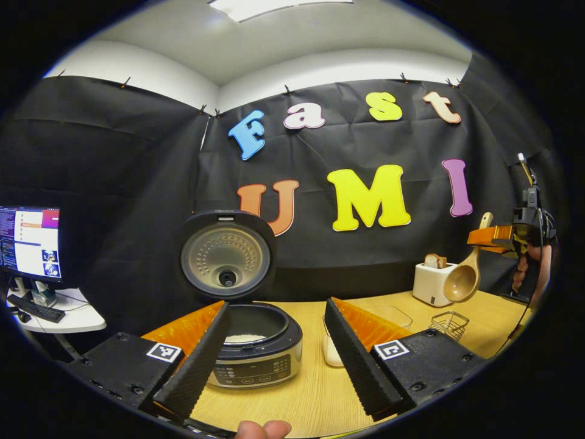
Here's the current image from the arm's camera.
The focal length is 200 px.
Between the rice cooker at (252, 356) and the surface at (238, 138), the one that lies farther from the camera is the surface at (238, 138).
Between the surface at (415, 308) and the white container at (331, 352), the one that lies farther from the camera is the surface at (415, 308).
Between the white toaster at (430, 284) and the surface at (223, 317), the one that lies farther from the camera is the white toaster at (430, 284).
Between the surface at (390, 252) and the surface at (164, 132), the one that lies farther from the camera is the surface at (164, 132).
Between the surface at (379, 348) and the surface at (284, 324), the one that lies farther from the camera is the surface at (284, 324).
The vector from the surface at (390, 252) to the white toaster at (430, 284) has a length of 223 mm.
